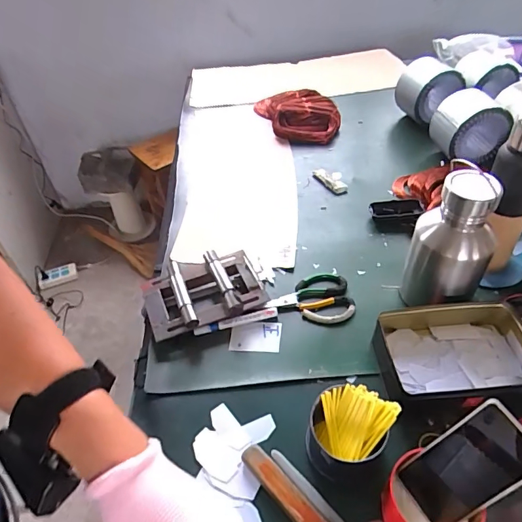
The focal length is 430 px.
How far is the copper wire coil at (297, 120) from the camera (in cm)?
122.8
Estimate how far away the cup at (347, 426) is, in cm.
55.6
